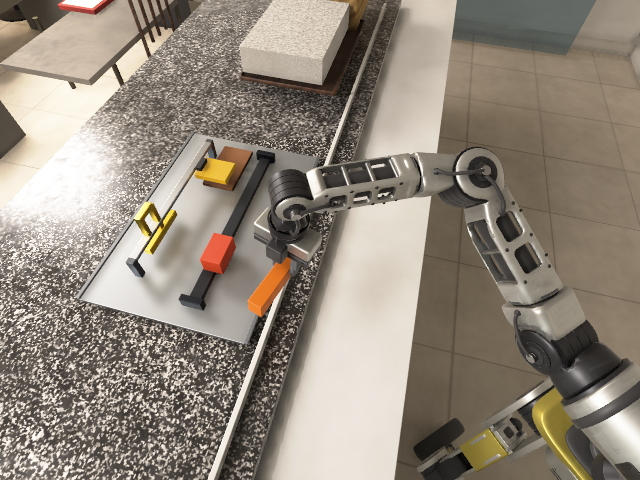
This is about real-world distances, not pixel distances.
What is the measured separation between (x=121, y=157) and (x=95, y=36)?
5.430 ft

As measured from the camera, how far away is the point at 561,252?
210.4 cm

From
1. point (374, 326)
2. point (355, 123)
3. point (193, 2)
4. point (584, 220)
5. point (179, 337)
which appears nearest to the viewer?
point (179, 337)

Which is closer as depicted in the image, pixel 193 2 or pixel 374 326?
pixel 374 326

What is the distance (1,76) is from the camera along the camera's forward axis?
2958 millimetres

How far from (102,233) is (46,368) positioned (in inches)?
13.65

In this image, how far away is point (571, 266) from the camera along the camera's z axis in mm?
2053

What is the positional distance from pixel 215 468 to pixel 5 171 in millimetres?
2576

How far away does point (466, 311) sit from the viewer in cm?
189.1

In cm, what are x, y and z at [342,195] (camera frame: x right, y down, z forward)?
(3.4, -6.7, 57.9)

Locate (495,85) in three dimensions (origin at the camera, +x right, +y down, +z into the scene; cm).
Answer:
(136.4, -120.0, 300.6)

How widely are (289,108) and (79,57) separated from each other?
160.7 centimetres

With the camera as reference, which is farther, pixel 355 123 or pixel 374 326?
pixel 355 123

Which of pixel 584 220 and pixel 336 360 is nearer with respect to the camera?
pixel 336 360

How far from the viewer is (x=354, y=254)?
1019mm

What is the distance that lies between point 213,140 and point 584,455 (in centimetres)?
120.8

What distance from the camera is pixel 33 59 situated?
84.36 inches

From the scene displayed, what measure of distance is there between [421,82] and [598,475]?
1304mm

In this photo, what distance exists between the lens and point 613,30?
10.675 feet

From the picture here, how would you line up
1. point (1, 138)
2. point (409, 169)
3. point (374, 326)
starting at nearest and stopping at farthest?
point (409, 169) < point (374, 326) < point (1, 138)

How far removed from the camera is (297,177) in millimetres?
563

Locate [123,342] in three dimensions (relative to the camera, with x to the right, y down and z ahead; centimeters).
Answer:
(-42.4, 22.1, 83.5)

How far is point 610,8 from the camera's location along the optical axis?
10.303ft
